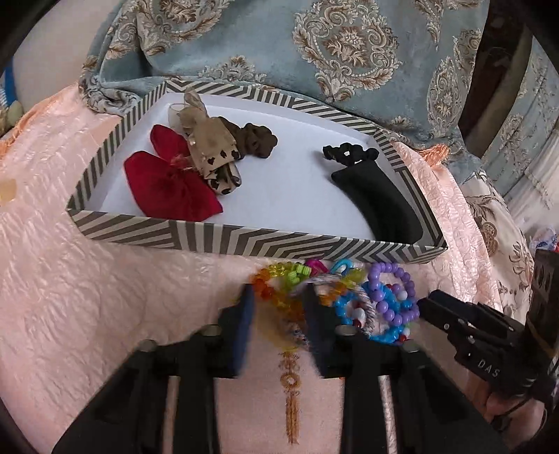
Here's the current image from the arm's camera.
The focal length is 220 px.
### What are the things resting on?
A pale pink cloth

### Depth to the brown scrunchie near [257, 140], please. A rough figure will do.
The range from the camera to the brown scrunchie near [257, 140] is 20 centimeters.

### how far away is the tan tassel near [292, 402] from the camera in this shot
A rough figure will do.
In this image, the depth of the tan tassel near [292, 402] is roughly 10 centimeters.

### How much extra distance from the camera does the point near [213, 147] have compared with the red bow near [164, 182]? A rough figure will do.
How much farther the point near [213, 147] is than the red bow near [164, 182] from the camera: 2 centimeters.

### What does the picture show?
A gripper reaches over a pile of colourful beaded jewellery, beside a striped-edged box holding fabric hair accessories.

### How far is the red bow near [164, 182] from the striped box near [245, 241]? A rough figure will do.
A string stretched from the red bow near [164, 182] to the striped box near [245, 241] would measure 7 centimeters.

